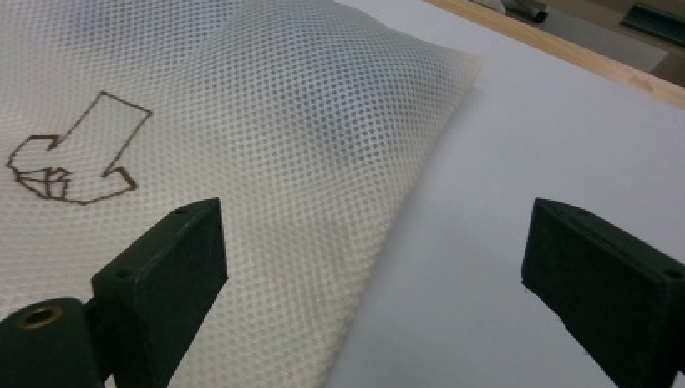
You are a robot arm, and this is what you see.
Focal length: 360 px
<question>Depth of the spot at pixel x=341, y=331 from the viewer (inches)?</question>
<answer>roughly 5.6 inches</answer>
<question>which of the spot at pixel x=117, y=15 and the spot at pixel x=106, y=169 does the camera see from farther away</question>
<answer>the spot at pixel x=117, y=15</answer>
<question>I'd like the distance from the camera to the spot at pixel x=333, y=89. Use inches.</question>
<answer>roughly 7.7 inches</answer>
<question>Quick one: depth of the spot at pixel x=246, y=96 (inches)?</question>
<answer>roughly 7.3 inches</answer>
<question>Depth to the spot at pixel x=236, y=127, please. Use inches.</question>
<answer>roughly 7.2 inches</answer>
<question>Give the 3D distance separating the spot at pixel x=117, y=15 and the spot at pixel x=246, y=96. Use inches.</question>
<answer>roughly 3.8 inches</answer>
